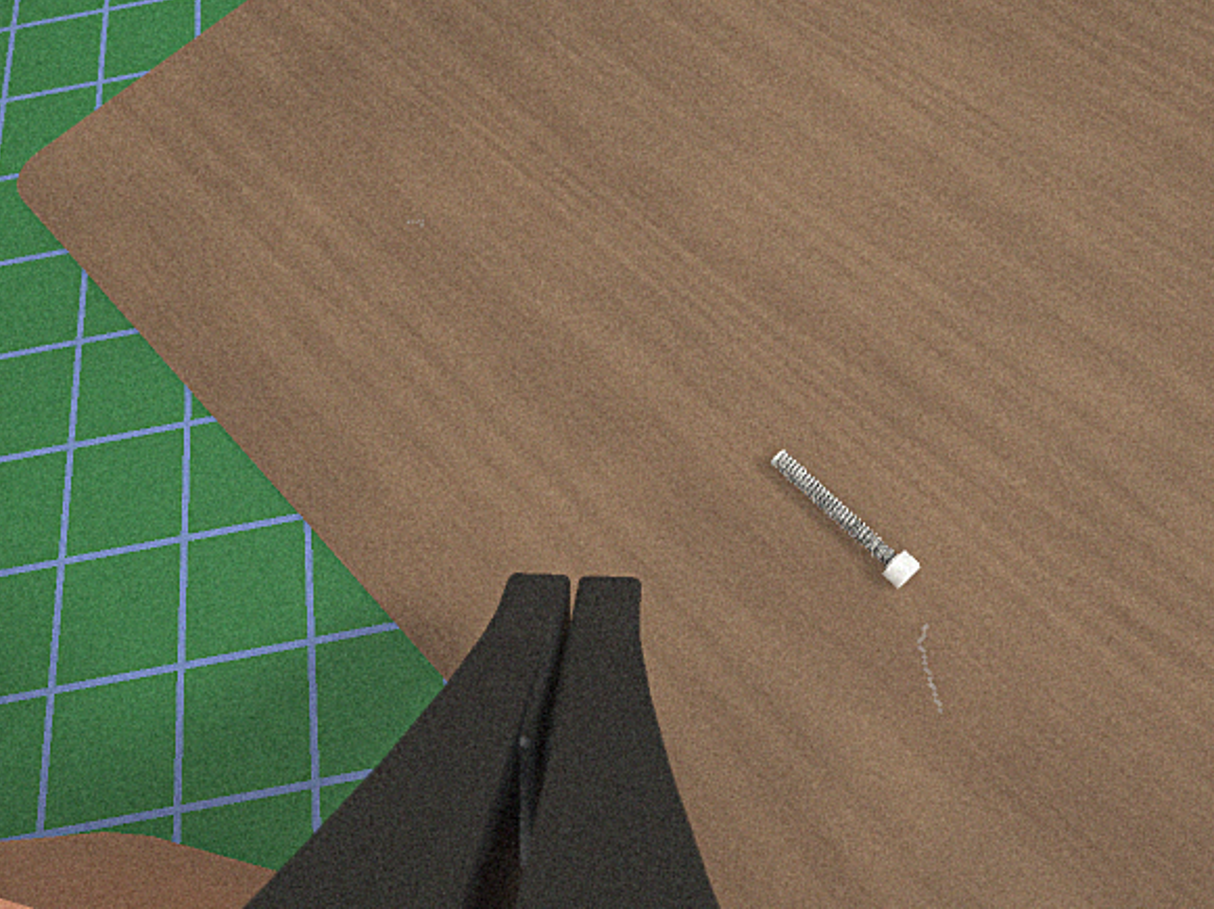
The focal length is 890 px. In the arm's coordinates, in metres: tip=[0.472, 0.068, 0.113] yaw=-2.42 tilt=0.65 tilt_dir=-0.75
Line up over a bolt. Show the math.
Bolt: pixel (849, 521)
Spot straight below the gripper: (609, 662)
Gap right in the picture ≈ 0.045 m
Gap up in the picture ≈ 0.027 m
Picture right, in the arm's axes = (cos(yaw), sin(yaw)) = (cos(-2.42), sin(-2.42)) = (-0.751, -0.661)
Picture up, in the arm's axes = (-sin(yaw), cos(yaw)) = (0.661, -0.751)
Move = gap right · picture right + gap up · picture up = 0.045 · (-0.751, -0.661) + 0.027 · (0.661, -0.751) = (-0.016, -0.050) m
Target = tip + move = (0.472, 0.068) + (-0.016, -0.050) = (0.456, 0.018) m
Distance to move = √((-0.016)² + (-0.050)²) = 0.052 m
Already lined up (within 0.02 m)? 0.052 ≥ 0.02, so no
